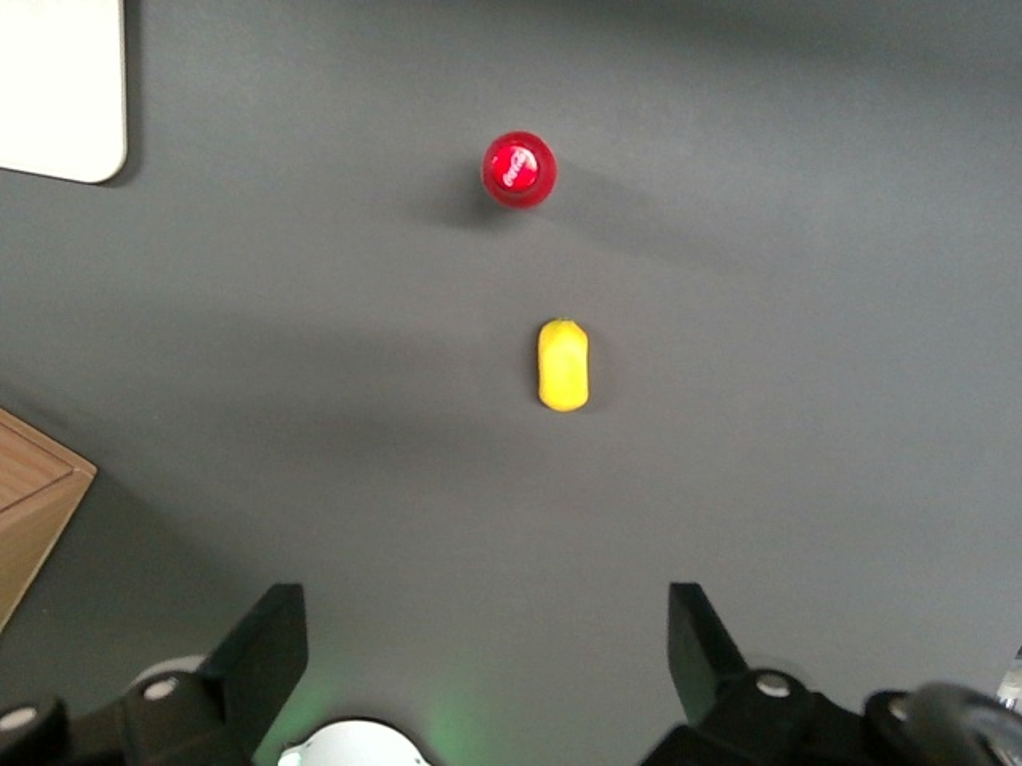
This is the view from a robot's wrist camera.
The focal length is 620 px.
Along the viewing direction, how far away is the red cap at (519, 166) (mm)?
about 348 millimeters
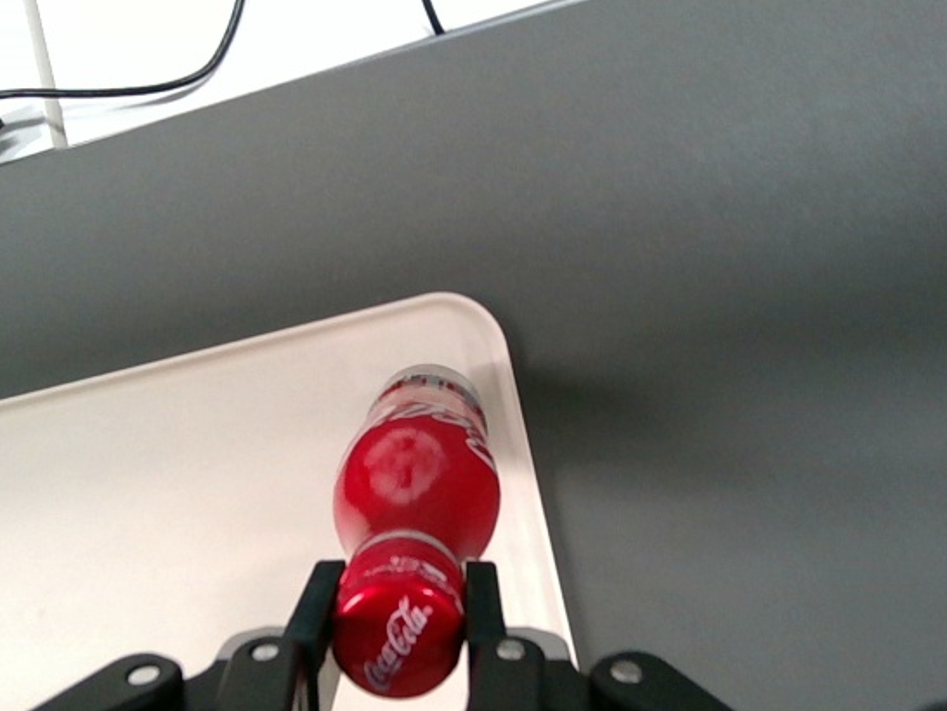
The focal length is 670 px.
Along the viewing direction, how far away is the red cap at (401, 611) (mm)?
about 124 millimeters
